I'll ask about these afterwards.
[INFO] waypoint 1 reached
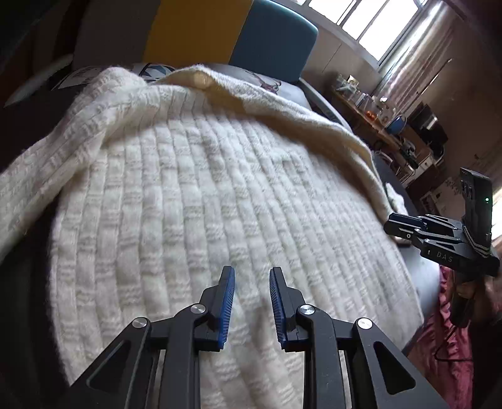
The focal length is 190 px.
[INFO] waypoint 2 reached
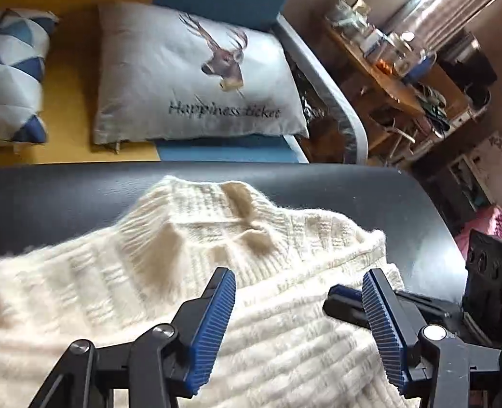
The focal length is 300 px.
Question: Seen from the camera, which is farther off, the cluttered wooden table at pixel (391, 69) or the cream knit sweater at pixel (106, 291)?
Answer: The cluttered wooden table

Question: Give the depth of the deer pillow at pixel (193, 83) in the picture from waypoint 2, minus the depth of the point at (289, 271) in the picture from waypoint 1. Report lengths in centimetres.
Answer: 36.2 cm

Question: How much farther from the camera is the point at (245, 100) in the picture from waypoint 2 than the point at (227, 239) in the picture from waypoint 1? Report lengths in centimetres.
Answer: 44.8 cm

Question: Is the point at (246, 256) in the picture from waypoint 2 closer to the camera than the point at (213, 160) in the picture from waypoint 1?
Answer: No

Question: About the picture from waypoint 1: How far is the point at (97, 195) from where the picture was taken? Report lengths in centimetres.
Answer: 11.0 cm

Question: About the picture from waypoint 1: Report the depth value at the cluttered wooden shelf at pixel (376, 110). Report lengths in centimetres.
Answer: 97.5 cm

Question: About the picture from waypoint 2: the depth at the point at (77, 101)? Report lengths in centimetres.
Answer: 45.2 cm

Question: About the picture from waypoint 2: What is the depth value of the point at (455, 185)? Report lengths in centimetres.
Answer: 216.8 cm

